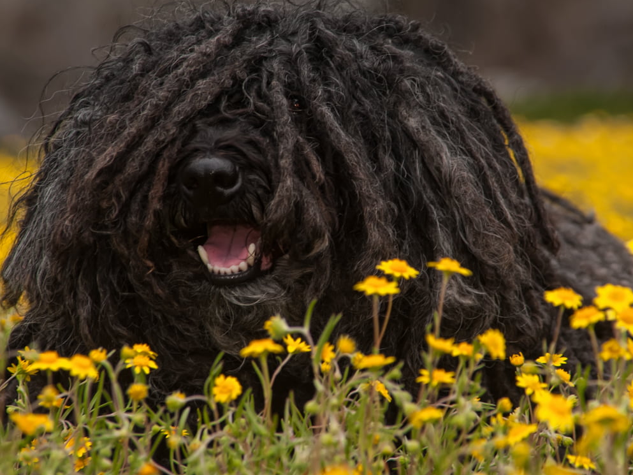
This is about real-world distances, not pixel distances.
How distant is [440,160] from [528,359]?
682 millimetres

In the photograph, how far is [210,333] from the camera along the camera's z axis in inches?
108

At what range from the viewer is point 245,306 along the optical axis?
267 centimetres

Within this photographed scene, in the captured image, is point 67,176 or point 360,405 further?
point 67,176

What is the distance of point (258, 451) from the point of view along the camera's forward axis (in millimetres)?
2287

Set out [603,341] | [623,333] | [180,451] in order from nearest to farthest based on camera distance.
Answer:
[623,333]
[180,451]
[603,341]

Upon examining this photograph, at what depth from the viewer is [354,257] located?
2.70 meters

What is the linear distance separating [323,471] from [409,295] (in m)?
0.79

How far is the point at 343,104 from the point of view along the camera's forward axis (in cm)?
280

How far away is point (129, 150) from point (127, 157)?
0.9 inches

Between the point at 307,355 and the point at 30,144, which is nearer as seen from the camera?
the point at 307,355

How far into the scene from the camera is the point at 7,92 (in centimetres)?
2146

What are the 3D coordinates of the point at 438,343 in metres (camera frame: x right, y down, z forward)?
(0.26, 0.22, 2.04)

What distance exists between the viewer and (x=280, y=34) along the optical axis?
9.66ft

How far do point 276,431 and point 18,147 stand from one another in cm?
1113

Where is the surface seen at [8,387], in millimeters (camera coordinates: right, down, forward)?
(-919, 449, 2905)

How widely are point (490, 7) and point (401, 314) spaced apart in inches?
773

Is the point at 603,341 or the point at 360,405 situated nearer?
the point at 360,405

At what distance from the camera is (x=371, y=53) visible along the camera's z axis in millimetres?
2916

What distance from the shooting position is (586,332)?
10.5ft

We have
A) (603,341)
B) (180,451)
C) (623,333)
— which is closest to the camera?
(623,333)

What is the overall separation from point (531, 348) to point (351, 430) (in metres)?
0.87

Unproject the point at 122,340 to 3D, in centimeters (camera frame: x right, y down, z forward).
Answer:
(-55, 29, 277)
